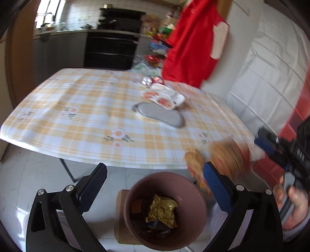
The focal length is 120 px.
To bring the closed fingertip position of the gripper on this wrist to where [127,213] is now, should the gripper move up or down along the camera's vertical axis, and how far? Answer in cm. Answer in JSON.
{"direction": "down", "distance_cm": 18.4}

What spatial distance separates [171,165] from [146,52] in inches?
77.47

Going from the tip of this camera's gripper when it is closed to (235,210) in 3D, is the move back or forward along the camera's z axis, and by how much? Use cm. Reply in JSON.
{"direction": "back", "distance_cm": 8.7}

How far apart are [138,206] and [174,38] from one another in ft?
3.187

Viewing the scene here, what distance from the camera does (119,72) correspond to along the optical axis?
63.3 centimetres

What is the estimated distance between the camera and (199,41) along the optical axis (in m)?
0.547

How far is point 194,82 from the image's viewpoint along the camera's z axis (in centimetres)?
75.0

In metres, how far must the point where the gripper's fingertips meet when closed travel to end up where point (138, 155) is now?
0.145

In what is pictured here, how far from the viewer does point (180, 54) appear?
61.9cm

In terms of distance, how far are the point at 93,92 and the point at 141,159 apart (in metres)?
0.327

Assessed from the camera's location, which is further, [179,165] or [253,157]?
[253,157]

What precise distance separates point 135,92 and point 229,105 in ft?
2.751

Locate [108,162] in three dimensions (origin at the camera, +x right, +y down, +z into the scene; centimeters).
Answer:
(-9.8, 7.2, 23.6)

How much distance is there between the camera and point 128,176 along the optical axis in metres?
0.713

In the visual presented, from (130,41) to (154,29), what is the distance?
0.507 m

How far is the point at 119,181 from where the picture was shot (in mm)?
667

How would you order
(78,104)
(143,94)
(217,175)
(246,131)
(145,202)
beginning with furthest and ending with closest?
(246,131), (143,94), (145,202), (78,104), (217,175)

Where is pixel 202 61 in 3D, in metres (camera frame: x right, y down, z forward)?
(0.310, -0.429, 0.631)

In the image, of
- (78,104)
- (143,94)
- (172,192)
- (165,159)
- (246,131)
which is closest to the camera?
(165,159)

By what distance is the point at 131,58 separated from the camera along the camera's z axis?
1764 millimetres

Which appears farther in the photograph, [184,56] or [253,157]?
[184,56]

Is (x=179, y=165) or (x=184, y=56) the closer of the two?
(x=179, y=165)

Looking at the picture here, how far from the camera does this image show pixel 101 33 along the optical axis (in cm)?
131.4

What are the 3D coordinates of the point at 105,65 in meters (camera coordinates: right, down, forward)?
(-0.854, -1.110, 1.759)

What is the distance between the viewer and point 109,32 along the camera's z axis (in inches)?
52.89

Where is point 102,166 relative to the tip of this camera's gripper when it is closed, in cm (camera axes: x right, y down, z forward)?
(-4.7, -0.1, -3.4)

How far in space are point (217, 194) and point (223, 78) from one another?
942mm
